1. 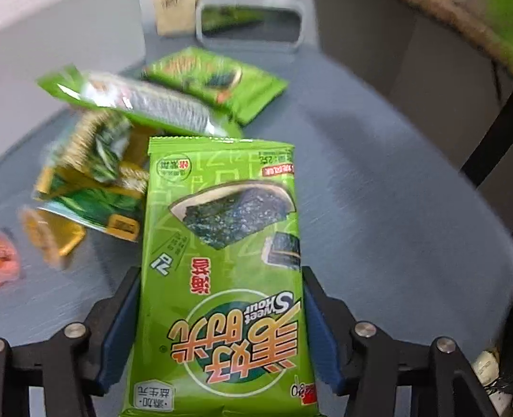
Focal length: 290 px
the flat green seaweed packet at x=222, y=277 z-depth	10.5 cm
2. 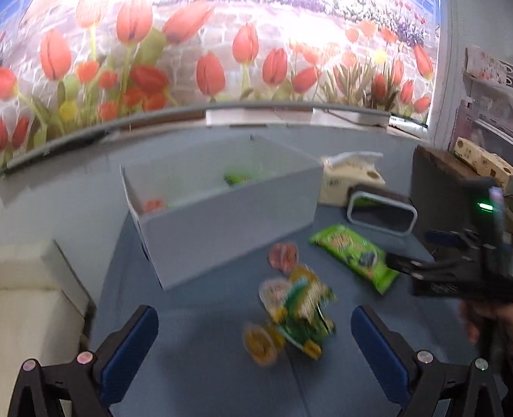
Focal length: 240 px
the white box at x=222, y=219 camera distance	29.2 cm
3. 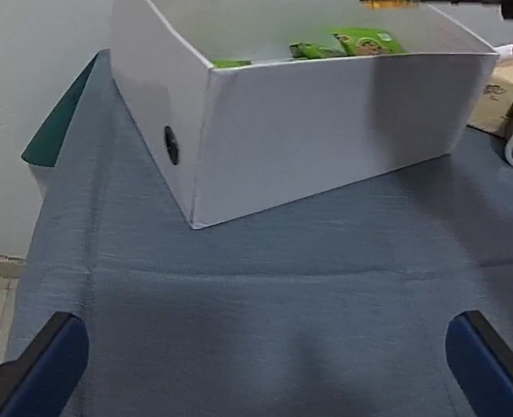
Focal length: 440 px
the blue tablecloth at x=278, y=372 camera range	22.8 cm
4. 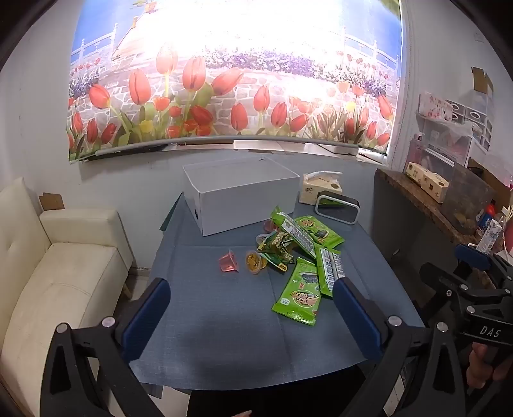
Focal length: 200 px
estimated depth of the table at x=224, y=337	27.5 cm
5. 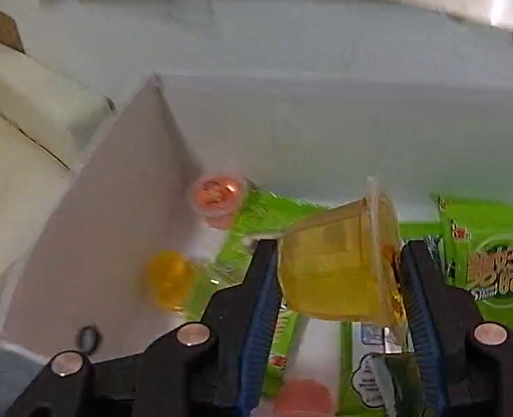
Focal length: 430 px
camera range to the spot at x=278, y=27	39.9 cm
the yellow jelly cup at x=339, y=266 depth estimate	10.5 cm
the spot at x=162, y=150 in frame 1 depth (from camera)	12.1 cm
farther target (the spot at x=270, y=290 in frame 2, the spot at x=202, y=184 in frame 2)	the spot at x=202, y=184 in frame 2
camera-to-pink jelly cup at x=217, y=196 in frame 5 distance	32.1 cm
